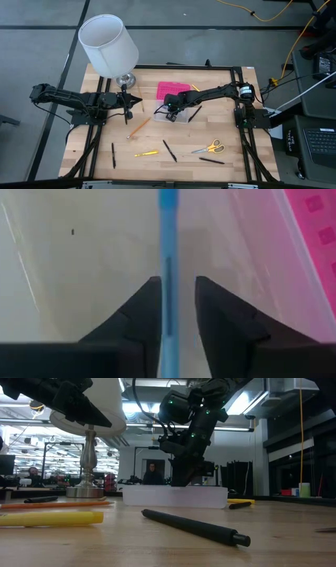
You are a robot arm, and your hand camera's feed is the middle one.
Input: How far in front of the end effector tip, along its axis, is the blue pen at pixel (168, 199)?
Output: Approximately 3.9 centimeters.
